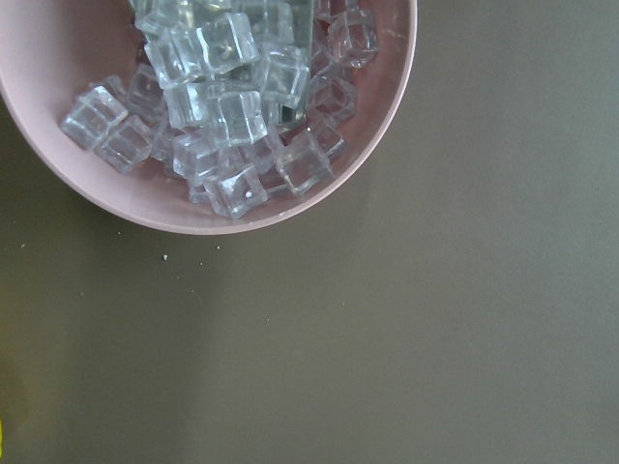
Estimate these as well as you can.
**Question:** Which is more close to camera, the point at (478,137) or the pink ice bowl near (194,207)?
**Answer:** pink ice bowl near (194,207)

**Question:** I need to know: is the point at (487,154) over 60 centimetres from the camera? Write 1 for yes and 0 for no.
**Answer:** 0

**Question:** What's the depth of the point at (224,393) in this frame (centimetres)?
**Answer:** 32.1

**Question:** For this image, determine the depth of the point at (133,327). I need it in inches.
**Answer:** 12.4

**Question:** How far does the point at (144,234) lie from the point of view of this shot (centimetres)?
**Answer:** 31.1

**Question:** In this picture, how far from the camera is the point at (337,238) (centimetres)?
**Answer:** 31.2

